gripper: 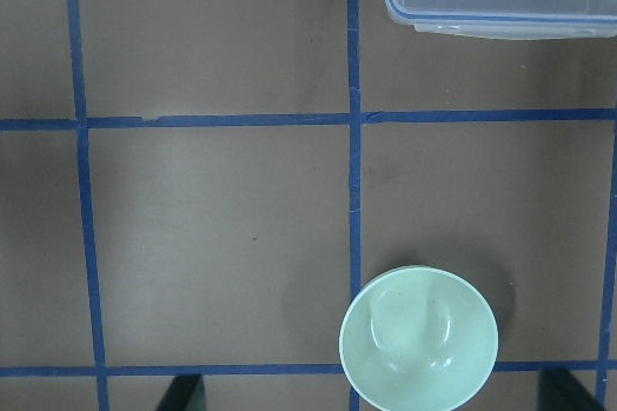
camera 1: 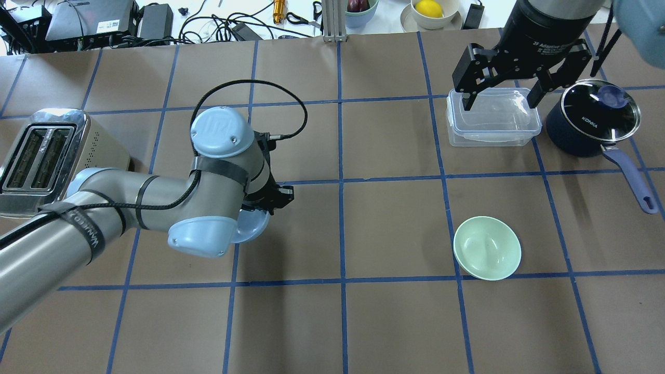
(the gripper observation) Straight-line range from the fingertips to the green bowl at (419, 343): 0.376 m.
